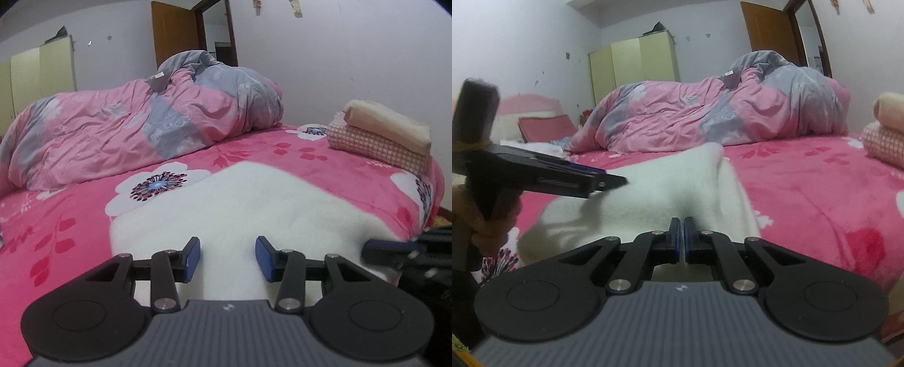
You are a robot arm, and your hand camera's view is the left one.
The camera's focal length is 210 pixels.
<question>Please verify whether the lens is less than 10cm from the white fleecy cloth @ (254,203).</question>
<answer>No</answer>
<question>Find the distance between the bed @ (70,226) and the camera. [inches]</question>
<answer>13.5in</answer>
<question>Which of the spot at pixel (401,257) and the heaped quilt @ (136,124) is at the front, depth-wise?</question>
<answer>The spot at pixel (401,257)</answer>
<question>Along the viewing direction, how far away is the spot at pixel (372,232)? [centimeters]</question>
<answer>15.5cm</answer>
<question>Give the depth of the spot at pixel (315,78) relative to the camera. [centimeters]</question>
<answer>133.8cm</answer>
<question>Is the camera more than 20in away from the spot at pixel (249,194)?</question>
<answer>No</answer>
